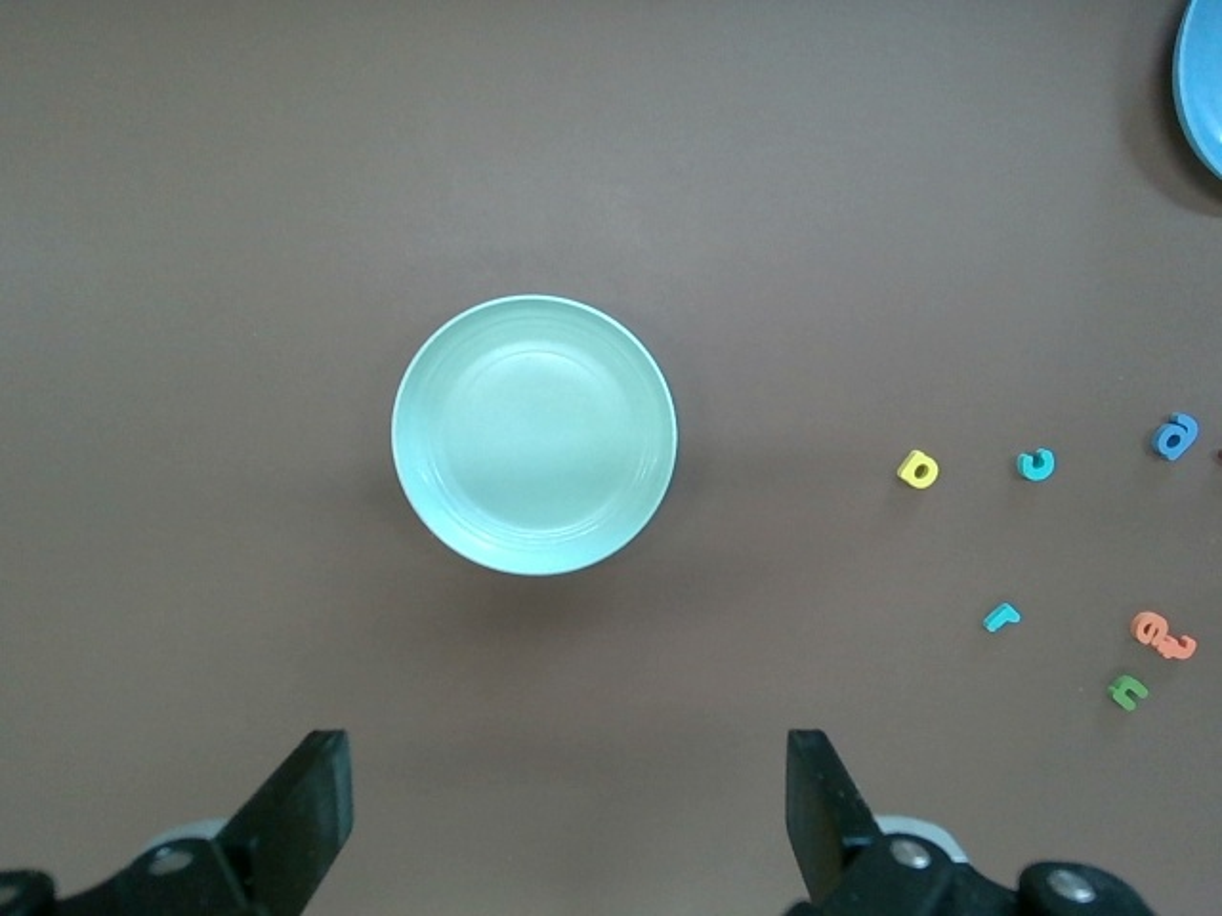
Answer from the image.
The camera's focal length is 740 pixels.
Tell me if the pale mint-green plate seen at <531, 420> would slide into a 30 centimetres opening without touching the sides. Write 1 for yes and 0 for no.
1
What depth would a depth sensor at the camera report for the pale mint-green plate seen at <531, 420>? Roughly is fine. Spell it out.
Fifty-three centimetres.
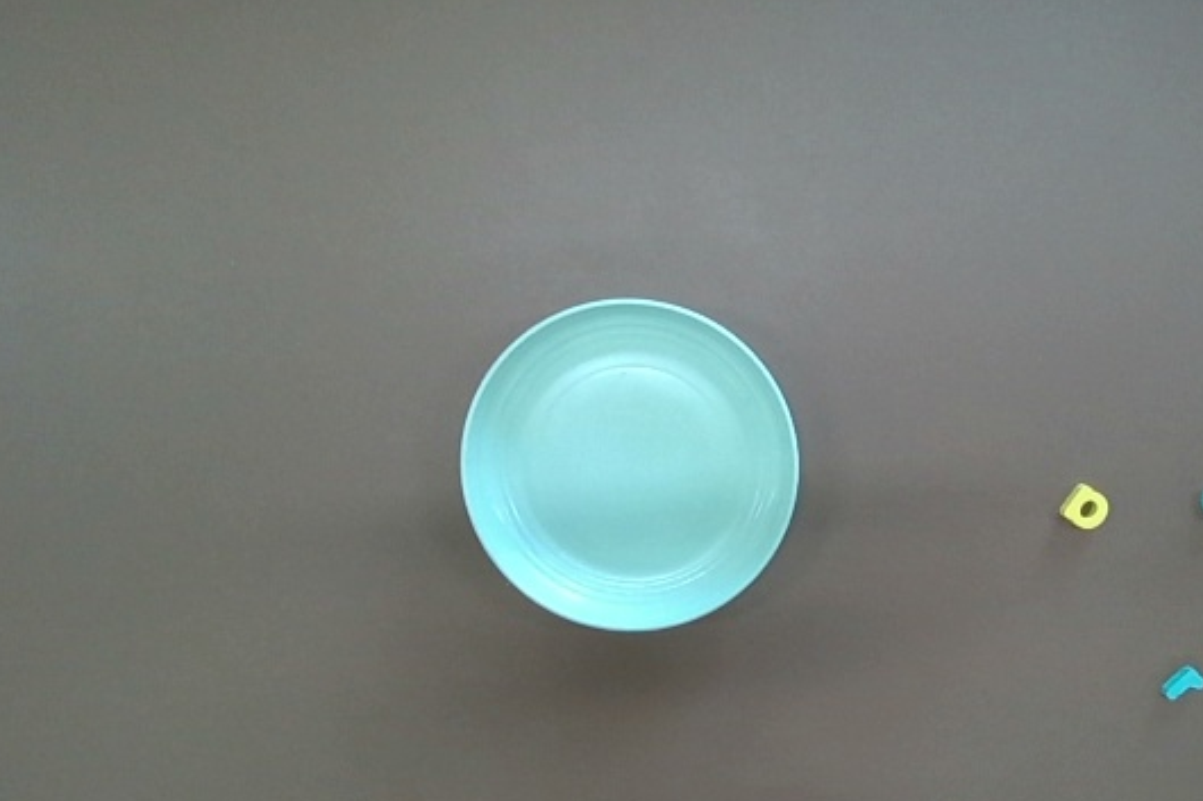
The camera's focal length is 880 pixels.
What depth would a depth sensor at the camera report for the pale mint-green plate seen at <629, 452>? Roughly is fine. Spell it out.
Fifty-three centimetres.
